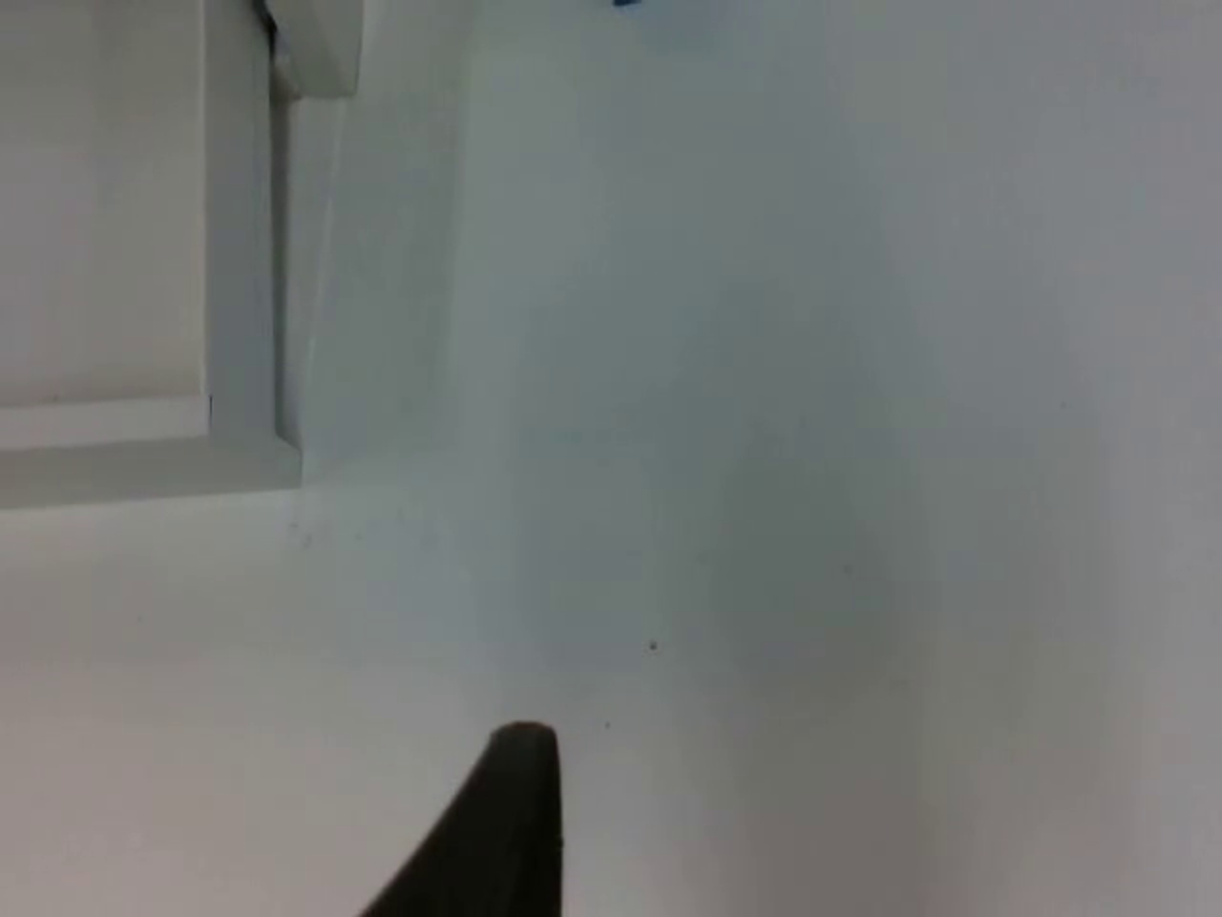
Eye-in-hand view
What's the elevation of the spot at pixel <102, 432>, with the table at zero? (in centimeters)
7.2

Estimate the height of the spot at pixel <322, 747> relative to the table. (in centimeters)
0.0

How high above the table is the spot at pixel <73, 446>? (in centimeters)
7.0

